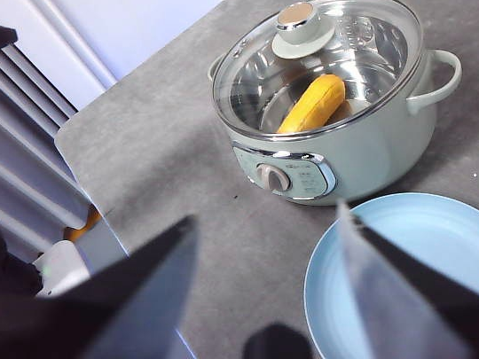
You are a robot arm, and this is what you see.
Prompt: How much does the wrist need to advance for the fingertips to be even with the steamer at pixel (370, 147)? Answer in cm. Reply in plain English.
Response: The remaining forward travel before the fingers are even with the steamer at pixel (370, 147) is 24.4 centimeters.

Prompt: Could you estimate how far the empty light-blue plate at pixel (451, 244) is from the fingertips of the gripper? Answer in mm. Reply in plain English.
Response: Distance from the claw tips to the empty light-blue plate at pixel (451, 244) is estimated at 316 millimeters.

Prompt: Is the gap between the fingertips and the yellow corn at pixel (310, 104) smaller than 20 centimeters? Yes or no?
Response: No

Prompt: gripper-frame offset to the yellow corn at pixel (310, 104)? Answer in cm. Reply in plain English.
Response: In the end effector's own frame, reaching the yellow corn at pixel (310, 104) takes a move of 4.8 centimeters to the right, 5.4 centimeters down and 34.5 centimeters forward.

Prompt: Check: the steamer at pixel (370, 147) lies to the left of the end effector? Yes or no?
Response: No

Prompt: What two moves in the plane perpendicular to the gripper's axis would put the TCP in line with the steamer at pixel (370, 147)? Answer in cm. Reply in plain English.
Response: The alignment correction needed for the steamer at pixel (370, 147) in the end effector's frame is 9.6 centimeters to the right and 7.0 centimeters down.

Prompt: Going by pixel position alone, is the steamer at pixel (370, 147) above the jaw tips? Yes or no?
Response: Yes.

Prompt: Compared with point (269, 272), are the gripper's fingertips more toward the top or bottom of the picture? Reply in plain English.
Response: The gripper's fingertips are nearer the top of the picture than point (269, 272).

